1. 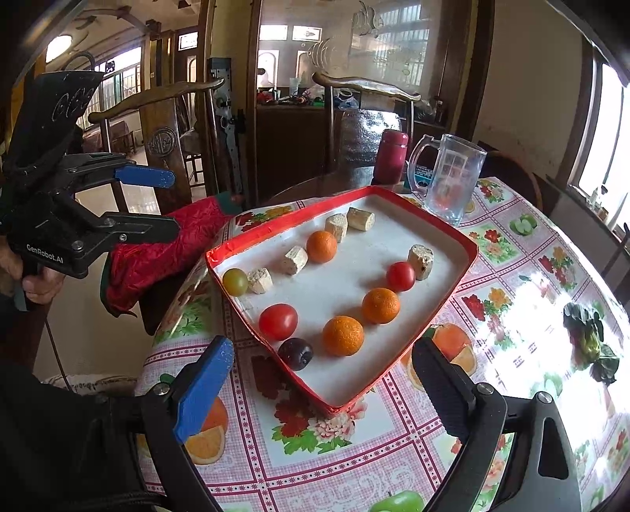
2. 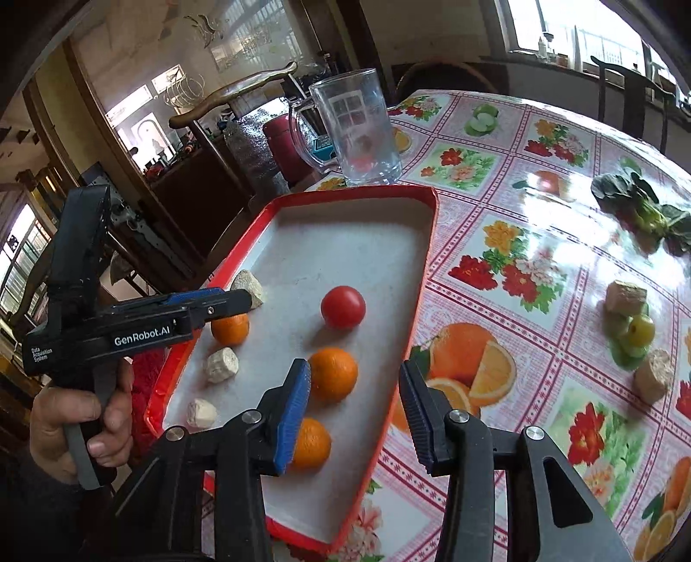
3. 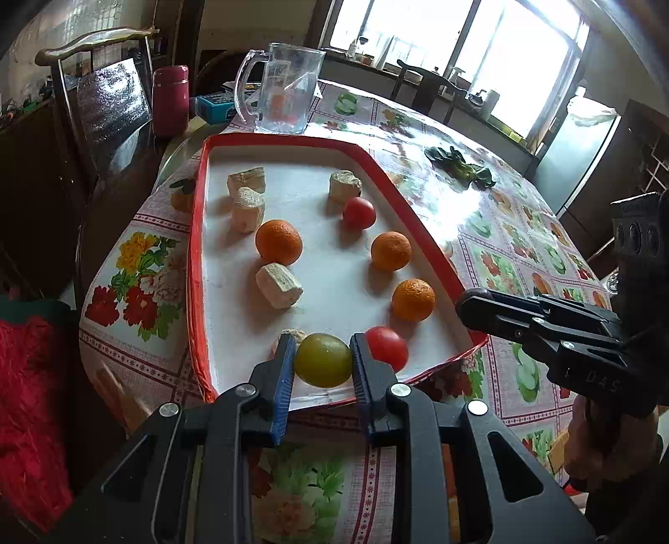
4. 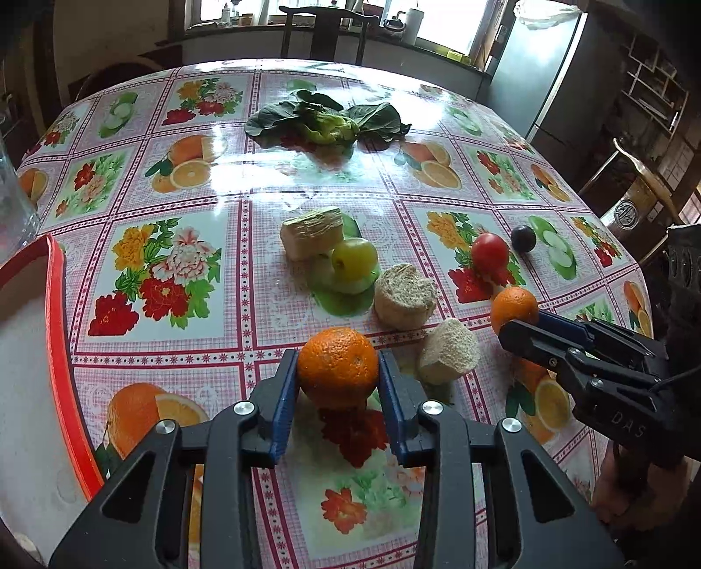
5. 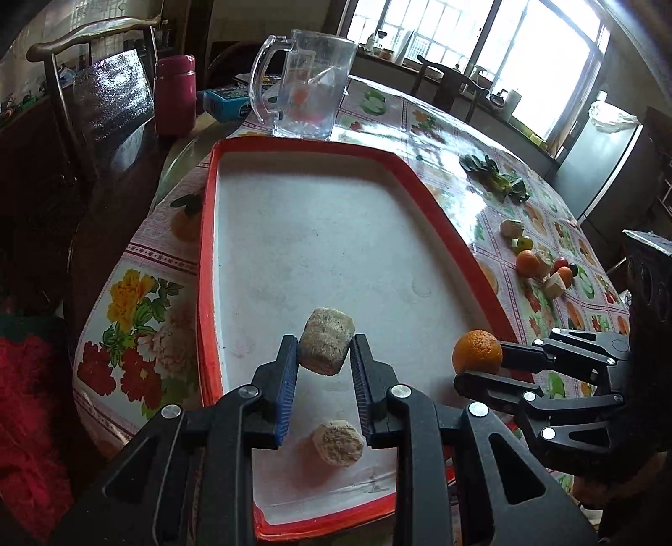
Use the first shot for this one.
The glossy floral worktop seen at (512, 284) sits 0.29 meters from the camera.
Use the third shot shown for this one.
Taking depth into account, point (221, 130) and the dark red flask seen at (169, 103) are 0.12 meters apart.
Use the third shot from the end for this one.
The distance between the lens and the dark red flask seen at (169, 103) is 0.31 meters.
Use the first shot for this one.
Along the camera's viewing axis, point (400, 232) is 0.34 meters out.
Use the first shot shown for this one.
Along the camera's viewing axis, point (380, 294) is 0.22 meters out.
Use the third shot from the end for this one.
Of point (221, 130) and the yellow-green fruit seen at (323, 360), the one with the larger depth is point (221, 130).
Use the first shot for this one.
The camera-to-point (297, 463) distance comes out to 0.13 meters.
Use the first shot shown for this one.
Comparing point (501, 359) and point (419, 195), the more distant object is point (419, 195).
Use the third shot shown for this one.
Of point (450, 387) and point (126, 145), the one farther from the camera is point (126, 145).
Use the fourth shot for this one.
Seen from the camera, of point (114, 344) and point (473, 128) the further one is point (473, 128).
